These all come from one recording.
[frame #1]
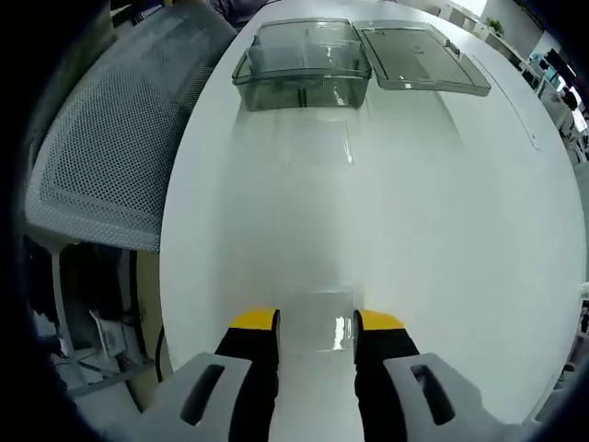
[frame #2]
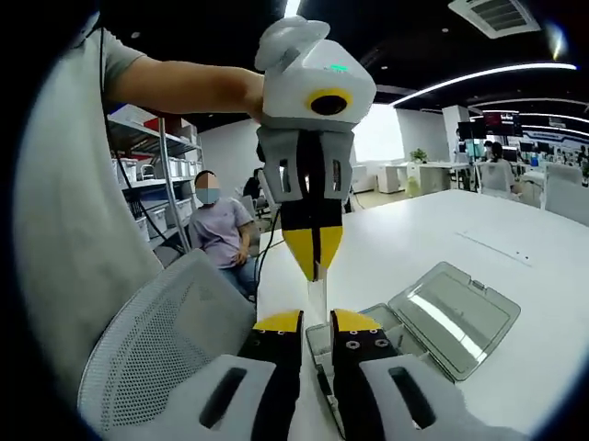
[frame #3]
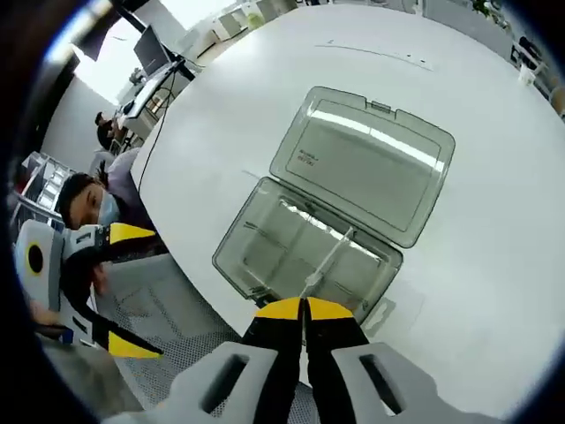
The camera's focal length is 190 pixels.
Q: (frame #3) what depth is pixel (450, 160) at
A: 12.0 centimeters
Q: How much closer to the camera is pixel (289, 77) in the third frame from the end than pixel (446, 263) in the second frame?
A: 12.6 centimeters
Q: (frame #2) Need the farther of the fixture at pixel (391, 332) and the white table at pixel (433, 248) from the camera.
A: the white table
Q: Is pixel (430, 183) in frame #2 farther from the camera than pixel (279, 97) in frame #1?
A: yes
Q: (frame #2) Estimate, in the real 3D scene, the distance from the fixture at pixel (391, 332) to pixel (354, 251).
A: 33.5 centimeters
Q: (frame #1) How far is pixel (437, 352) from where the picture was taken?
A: 11.2 centimeters
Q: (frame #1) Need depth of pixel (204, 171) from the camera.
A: 15.4 centimeters
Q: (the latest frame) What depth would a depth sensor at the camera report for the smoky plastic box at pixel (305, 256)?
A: 20.7 centimeters
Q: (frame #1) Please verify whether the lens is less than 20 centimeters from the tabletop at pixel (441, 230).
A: yes
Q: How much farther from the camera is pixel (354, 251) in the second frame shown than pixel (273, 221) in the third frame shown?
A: 29.0 centimeters
